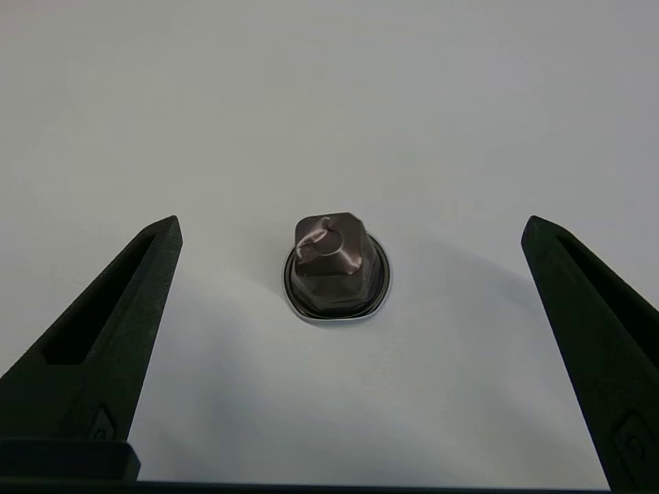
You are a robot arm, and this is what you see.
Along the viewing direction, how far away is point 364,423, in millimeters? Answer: 128 millimeters
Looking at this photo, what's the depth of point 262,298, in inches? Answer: 5.8 inches
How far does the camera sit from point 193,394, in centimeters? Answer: 13.5 centimeters
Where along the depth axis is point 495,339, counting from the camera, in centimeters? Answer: 13.6 centimeters
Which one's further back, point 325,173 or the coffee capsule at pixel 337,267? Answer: Point 325,173
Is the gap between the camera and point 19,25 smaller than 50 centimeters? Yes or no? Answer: Yes
